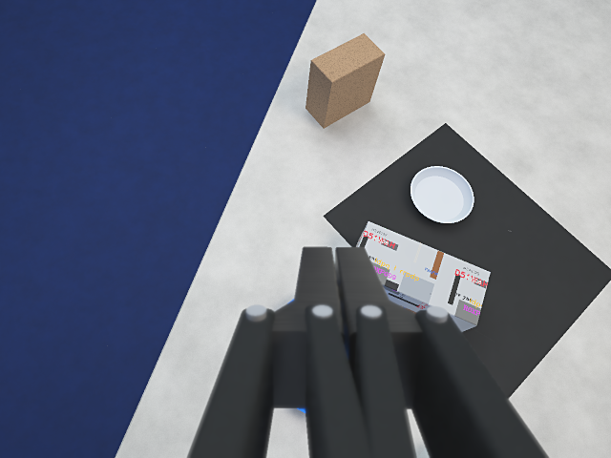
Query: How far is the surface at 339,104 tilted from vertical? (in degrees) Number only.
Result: 0
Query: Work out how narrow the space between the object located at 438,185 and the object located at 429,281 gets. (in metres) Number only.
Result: 0.061
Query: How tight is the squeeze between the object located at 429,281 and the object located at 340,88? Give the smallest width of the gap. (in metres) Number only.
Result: 0.181
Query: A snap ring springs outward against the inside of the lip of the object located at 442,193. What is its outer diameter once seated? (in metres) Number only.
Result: 0.084
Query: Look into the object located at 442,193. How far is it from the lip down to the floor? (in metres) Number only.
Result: 0.011
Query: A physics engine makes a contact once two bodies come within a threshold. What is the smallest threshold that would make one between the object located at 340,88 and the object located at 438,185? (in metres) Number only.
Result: 0.139
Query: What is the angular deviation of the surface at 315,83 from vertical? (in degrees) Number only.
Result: 0
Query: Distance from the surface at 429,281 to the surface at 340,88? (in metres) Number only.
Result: 0.275
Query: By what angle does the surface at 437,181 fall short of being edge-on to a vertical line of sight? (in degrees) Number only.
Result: 89
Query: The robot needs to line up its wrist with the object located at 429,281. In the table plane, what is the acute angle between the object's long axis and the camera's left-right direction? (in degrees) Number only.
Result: 23
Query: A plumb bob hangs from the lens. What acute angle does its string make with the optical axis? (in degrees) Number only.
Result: 24
